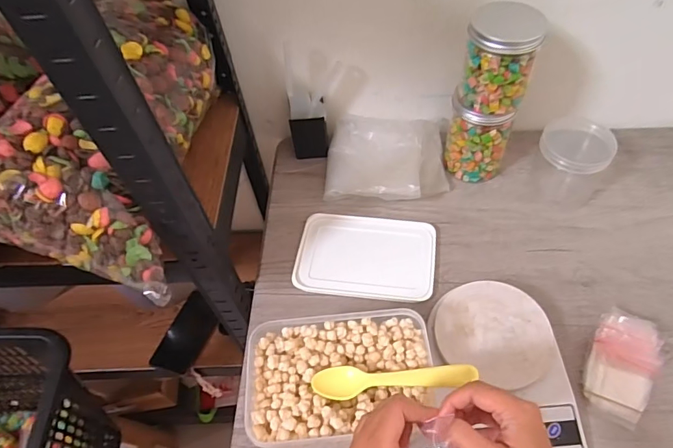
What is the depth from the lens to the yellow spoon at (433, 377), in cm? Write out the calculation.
Opposite edges: (311, 383), (478, 380)
Actual size parallel to the image plane ≈ 16.1 cm
Size in the image = √((478 - 311)² + (383 - 380)²) = 167 px
Focal length ≈ 450 px
Distance from the camera = focal length · actual size / size in the image = 450 · 16.1 / 167 = 43.4 cm
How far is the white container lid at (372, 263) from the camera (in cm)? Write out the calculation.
Opposite edges: (297, 250), (435, 264)
Actual size parallel to the image plane ≈ 19.3 cm
Size in the image = √((435 - 297)² + (264 - 250)²) = 139 px
Distance from the camera = focal length · actual size / size in the image = 450 · 19.3 / 139 = 62.5 cm
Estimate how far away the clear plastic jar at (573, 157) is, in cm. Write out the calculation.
Opposite edges: (578, 116), (578, 207)
Actual size parallel to the image plane ≈ 13.1 cm
Size in the image = 207 - 116 = 91 px
Distance from the camera = focal length · actual size / size in the image = 450 · 13.1 / 91 = 64.8 cm
